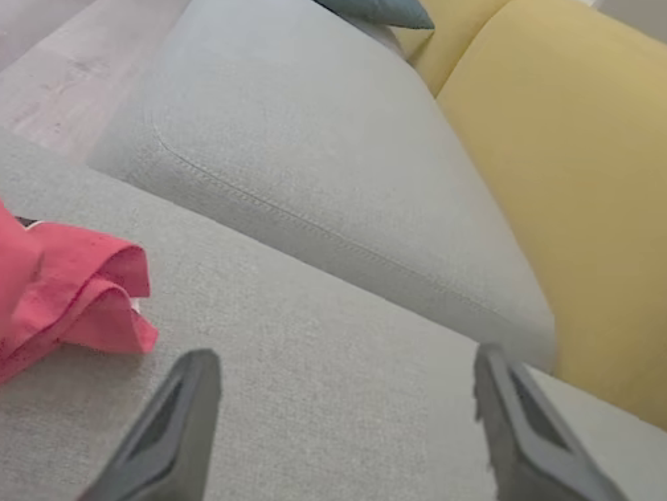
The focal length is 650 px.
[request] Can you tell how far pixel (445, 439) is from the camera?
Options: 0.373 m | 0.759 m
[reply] 0.373 m
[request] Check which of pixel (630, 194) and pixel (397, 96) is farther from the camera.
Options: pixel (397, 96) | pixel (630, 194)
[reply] pixel (397, 96)
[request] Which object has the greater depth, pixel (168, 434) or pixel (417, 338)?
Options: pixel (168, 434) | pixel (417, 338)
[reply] pixel (417, 338)
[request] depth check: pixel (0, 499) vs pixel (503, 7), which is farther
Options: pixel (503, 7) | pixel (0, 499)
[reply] pixel (503, 7)
